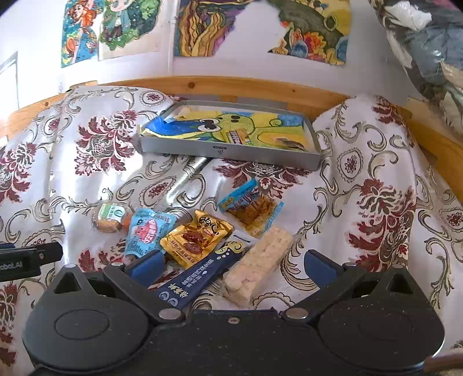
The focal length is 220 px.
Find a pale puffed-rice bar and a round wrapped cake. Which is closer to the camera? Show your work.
Pale puffed-rice bar: pixel (257, 269), depth: about 23.5 cm
Round wrapped cake: pixel (108, 217), depth: about 29.8 cm
Compare the depths: 23.5 < 29.8
Closer to the camera: pale puffed-rice bar
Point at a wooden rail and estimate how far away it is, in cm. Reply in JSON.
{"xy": [260, 87], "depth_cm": 53.3}
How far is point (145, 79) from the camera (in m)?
0.545
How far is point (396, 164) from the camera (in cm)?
28.1
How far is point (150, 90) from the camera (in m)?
0.506
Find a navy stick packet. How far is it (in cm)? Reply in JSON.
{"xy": [200, 275], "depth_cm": 24.2}
